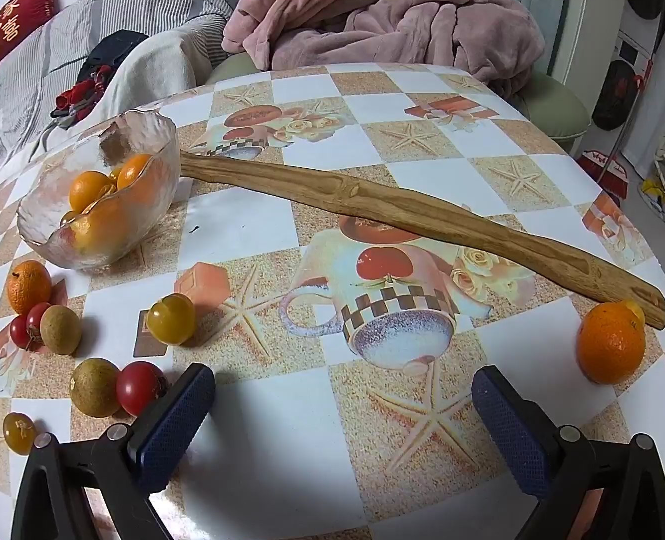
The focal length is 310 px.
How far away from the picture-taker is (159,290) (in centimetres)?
14.0

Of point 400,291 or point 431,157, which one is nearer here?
point 400,291

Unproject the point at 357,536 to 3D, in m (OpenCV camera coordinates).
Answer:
(0.008, 0.091, 0.075)

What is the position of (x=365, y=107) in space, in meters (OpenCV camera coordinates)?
(0.029, -0.150, 0.255)

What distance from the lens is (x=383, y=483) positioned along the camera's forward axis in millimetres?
88

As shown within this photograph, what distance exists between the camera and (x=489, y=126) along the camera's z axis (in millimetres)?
239

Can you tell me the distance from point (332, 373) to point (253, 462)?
4.7cm

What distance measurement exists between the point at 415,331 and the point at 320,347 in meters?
0.040

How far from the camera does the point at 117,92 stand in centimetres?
47.8

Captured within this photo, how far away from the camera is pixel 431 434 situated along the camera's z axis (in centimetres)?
9.7

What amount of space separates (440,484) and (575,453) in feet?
0.175

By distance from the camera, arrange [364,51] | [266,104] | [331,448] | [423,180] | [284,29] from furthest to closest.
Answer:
1. [284,29]
2. [364,51]
3. [266,104]
4. [423,180]
5. [331,448]

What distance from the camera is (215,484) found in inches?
3.42

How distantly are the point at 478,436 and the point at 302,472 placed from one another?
6.6cm

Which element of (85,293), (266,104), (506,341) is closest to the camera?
(506,341)

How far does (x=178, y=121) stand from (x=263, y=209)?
0.618ft

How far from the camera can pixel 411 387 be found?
0.360 ft

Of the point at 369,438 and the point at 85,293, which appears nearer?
the point at 369,438

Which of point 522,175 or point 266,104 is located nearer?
point 522,175

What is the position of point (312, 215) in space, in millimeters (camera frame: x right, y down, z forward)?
(-11, -30, 168)

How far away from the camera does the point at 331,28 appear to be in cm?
49.7

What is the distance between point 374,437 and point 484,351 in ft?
0.194

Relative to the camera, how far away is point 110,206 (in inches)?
4.55
